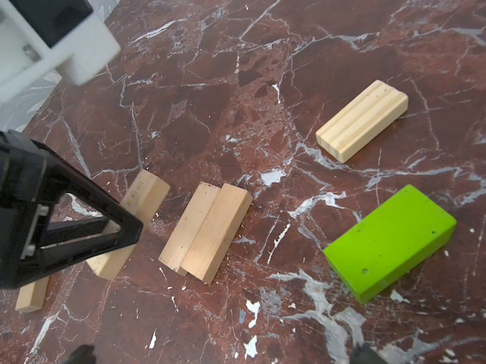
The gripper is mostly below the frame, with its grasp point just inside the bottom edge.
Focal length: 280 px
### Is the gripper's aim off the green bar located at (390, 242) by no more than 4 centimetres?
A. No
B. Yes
A

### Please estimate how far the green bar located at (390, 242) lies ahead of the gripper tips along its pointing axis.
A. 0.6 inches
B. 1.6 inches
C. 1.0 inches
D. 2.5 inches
D

